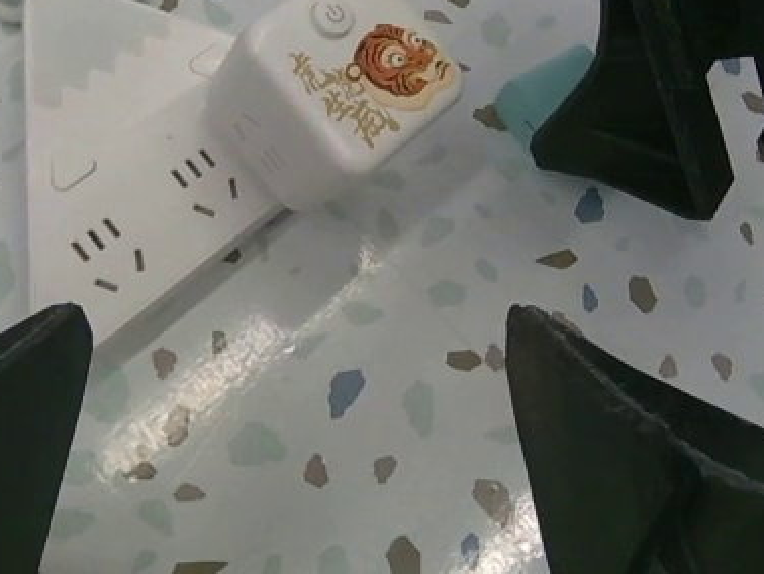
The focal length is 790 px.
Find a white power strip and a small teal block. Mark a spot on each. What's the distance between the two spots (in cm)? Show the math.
White power strip: at (138, 195), depth ≈ 27.0 cm
Small teal block: at (530, 100), depth ≈ 32.7 cm
Offset in the image plane ≈ 15.3 cm
Depth offset = 32.7 - 27.0 = 5.7 cm
Total distance = √(offset in the image plane² + depth offset²) = √(15.3² + 5.7²) = 16.3 cm
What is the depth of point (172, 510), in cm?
26.3
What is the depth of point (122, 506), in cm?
26.1
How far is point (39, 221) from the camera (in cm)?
25.8
